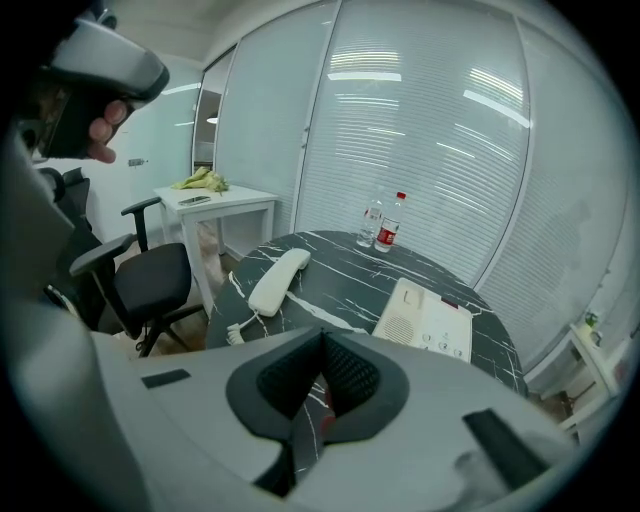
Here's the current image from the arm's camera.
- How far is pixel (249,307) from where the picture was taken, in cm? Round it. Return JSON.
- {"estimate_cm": 23}
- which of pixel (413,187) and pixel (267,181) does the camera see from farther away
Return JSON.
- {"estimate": "pixel (267,181)"}
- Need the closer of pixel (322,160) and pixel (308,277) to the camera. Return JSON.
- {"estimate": "pixel (308,277)"}
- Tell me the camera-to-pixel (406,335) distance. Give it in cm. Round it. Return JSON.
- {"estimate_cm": 18}
